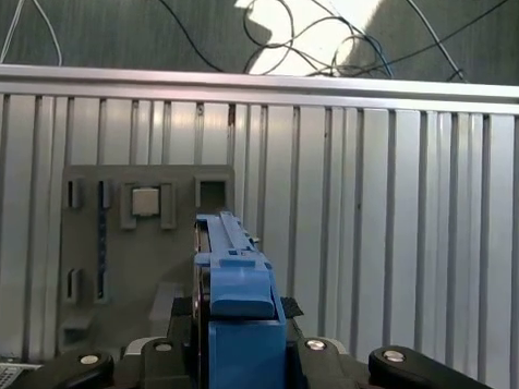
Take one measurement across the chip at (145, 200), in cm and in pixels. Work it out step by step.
Physical size: about 3.3 cm
Endpoints: (145, 187), (145, 216)
Size in the image = 216 - 187 = 29 px
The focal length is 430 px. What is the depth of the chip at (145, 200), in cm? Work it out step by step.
Distance from the camera = focal length * physical size / size in the image = 430 * 3.3 / 29 = 48.9 cm
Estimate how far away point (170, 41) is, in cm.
138.4
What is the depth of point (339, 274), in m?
0.53
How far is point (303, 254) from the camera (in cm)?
53.0
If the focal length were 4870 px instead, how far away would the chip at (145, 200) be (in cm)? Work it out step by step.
Distance from the camera = focal length * physical size / size in the image = 4870 * 3.3 / 29 = 554.2 cm
